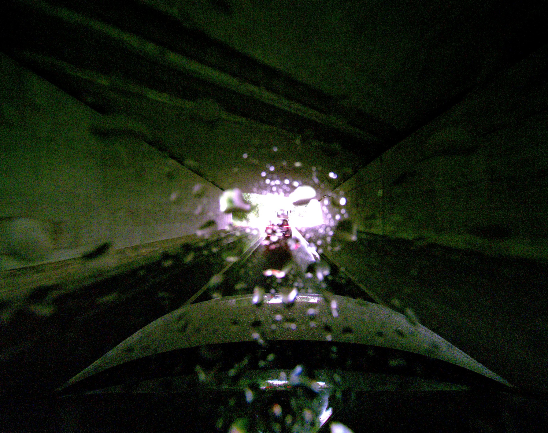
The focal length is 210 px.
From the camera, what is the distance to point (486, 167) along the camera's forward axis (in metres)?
6.48

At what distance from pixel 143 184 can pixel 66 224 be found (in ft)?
14.9

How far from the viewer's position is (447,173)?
8.05 m

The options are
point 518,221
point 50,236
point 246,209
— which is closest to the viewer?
point 518,221

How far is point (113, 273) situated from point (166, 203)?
8.21 meters

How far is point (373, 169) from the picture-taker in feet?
47.3

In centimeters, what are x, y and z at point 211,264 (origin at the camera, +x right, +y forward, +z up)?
(-224, 692, -164)

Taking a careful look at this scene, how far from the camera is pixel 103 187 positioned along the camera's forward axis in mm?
8593

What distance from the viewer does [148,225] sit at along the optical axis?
37.3 feet

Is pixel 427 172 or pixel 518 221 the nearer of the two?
pixel 518 221

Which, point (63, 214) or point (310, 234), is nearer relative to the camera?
point (63, 214)

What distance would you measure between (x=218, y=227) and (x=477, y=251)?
2149cm

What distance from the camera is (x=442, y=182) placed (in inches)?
325

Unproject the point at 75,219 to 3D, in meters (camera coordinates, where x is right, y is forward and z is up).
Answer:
(-7.31, 7.42, -0.16)

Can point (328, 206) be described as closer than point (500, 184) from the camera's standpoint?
No

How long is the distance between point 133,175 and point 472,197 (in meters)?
14.4

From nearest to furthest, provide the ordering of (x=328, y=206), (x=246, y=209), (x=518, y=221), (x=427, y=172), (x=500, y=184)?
(x=518, y=221)
(x=500, y=184)
(x=427, y=172)
(x=328, y=206)
(x=246, y=209)

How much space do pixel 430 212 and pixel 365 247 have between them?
3.30 m

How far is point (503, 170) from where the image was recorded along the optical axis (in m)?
6.02

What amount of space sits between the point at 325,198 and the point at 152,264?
2727cm

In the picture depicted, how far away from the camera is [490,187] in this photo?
6406mm

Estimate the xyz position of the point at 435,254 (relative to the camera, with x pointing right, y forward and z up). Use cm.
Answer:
(531, 689, -128)

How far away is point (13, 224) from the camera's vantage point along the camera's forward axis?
223 inches
